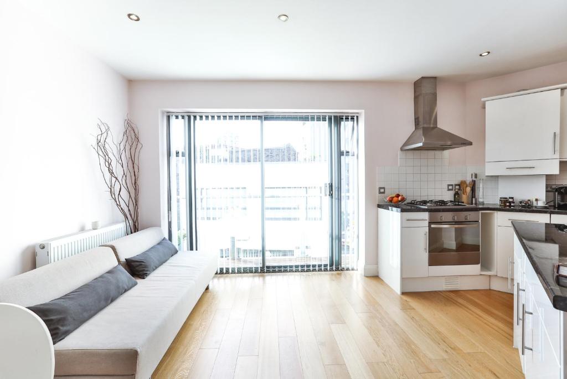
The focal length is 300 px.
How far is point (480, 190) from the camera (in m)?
3.900
